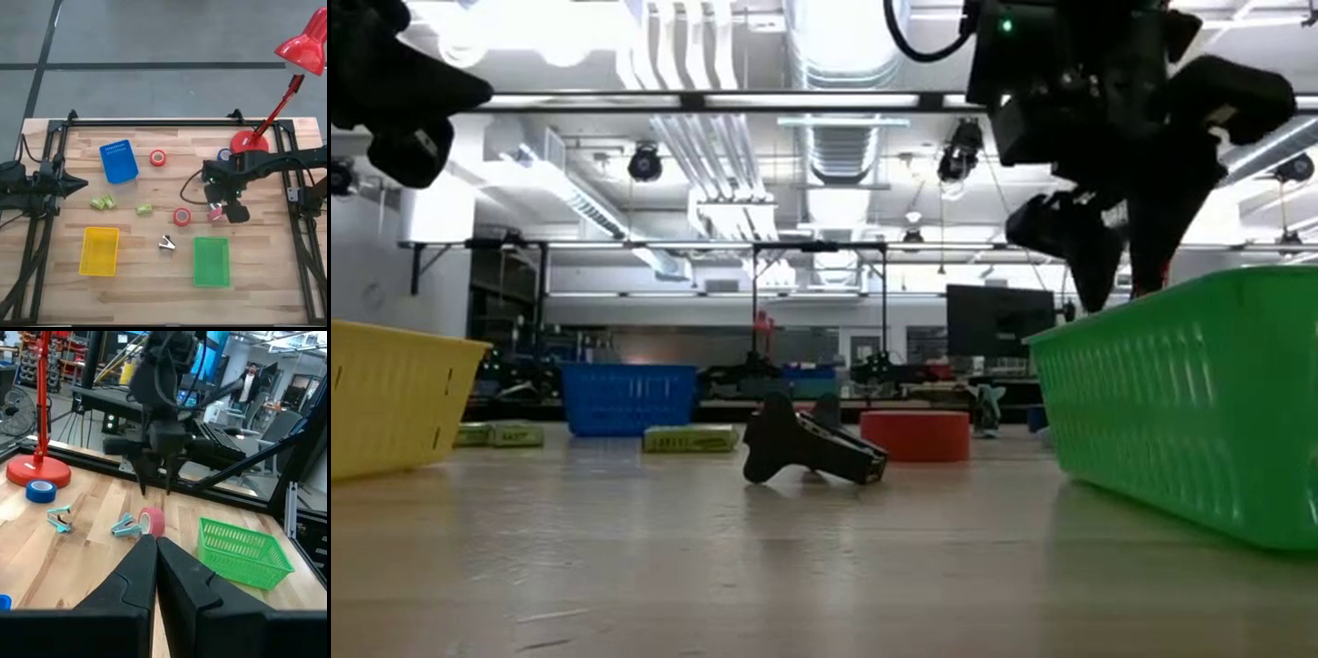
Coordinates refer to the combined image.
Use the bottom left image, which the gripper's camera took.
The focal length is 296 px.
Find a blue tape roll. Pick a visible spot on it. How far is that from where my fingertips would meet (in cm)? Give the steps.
Where the fingertips would meet: at (156, 549), depth ~ 11.0 cm
Blue tape roll: at (42, 492), depth ~ 61.3 cm
Forward = object depth - fingertip depth = 61.3 - 11.0 = 50.3 cm
Right of the fingertips ~ -19.0 cm
Down from the fingertips ~ -3.2 cm
Distance = sqrt(forward**2 + right**2 + down**2) = sqrt(50.3**2 + (-19.0)**2 + (-3.2)**2) = 53.9 cm
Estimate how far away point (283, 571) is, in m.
0.48
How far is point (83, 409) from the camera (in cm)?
137.5
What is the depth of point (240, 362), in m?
4.08
